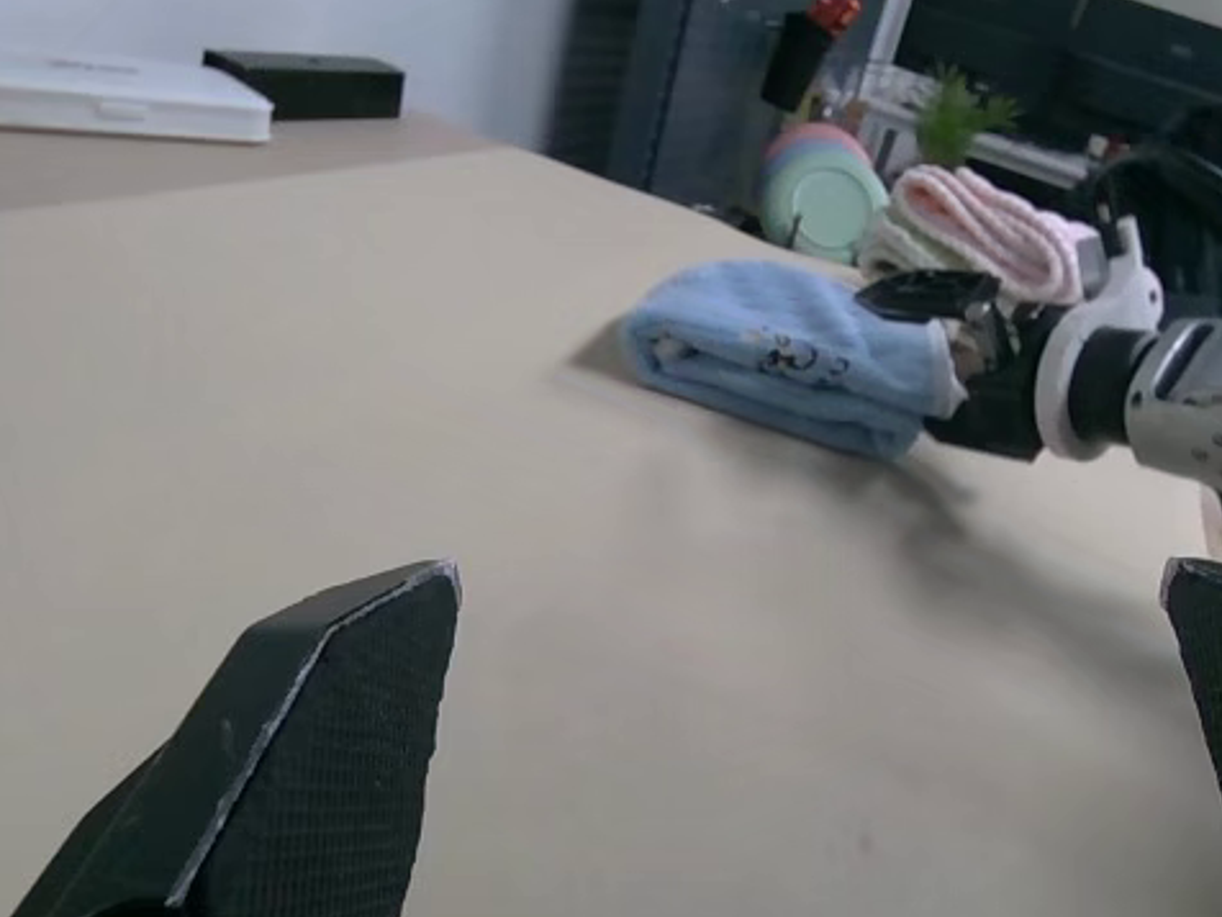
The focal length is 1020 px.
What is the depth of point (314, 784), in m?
0.071
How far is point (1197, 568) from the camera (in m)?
0.095
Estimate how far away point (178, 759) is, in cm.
6.5
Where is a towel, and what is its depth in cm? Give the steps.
Location: (774, 348)
Edge pixels: (644, 301), (956, 405)
Size in pixels = √((956 − 644)² + (405 − 301)²) = 329 px
Actual size ≈ 15.5 cm
Depth = focal length × actual size / size in pixels = 1020 × 15.5 / 329 = 48.1 cm
